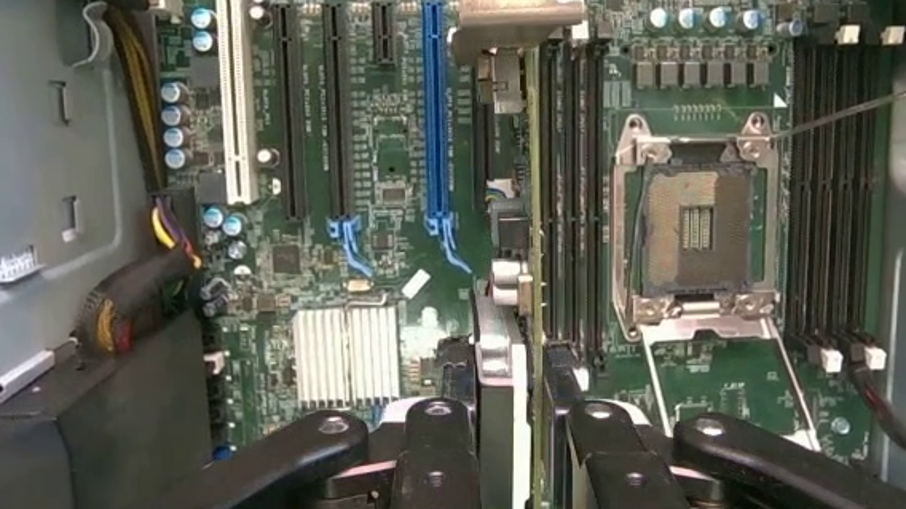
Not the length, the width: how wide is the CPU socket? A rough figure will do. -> That'd be about 3in.
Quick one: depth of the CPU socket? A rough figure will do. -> About 11in from the camera.
